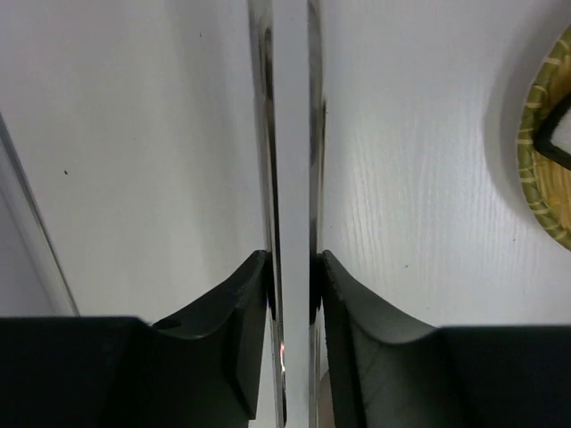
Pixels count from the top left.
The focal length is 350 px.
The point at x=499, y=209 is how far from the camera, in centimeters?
approx. 23 cm
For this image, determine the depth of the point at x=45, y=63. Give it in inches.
approx. 9 in
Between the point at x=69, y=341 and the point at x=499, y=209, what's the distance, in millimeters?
approx. 253 mm
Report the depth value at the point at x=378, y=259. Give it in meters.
approx. 0.25 m
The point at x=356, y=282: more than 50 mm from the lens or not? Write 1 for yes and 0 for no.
1
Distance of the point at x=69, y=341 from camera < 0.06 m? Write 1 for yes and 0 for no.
1
